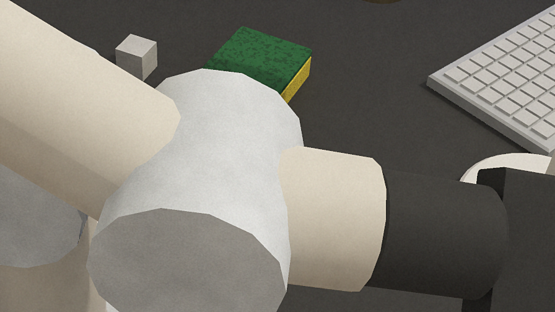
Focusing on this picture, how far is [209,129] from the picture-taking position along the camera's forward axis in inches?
12.69

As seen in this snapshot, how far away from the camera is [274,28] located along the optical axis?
0.802 m

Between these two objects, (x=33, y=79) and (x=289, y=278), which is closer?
(x=33, y=79)

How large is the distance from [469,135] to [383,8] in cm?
20.1

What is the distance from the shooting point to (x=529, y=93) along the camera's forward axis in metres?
0.728

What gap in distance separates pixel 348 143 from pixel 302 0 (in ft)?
0.725

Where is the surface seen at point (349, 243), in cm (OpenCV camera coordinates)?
(2.9, 3.5, 33.0)

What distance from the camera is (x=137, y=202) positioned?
29.7 cm

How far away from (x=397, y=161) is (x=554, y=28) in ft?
0.846

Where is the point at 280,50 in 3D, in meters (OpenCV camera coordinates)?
(0.003, -0.093, 0.724)

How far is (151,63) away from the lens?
0.728 metres

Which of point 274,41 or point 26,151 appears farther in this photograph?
point 274,41

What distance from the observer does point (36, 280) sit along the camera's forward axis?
0.412 m

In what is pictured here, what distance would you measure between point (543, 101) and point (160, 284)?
19.69 inches

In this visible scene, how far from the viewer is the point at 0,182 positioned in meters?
0.348

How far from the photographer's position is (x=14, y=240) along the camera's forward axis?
37.2 centimetres

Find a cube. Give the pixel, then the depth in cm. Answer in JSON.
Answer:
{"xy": [137, 56], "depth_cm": 70.8}

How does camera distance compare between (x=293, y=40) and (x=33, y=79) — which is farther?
(x=293, y=40)
